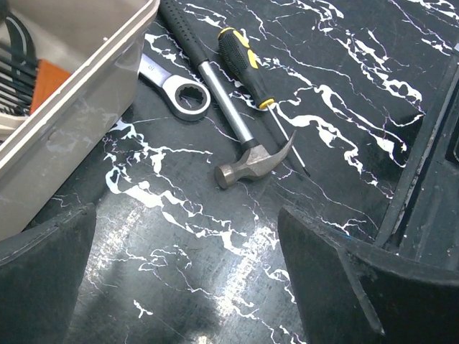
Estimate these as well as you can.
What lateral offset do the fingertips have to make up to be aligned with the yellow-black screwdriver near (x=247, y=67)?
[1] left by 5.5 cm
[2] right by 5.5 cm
[2] right by 5.5 cm
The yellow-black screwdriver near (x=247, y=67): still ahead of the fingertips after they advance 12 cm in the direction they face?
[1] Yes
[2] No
[1] Yes
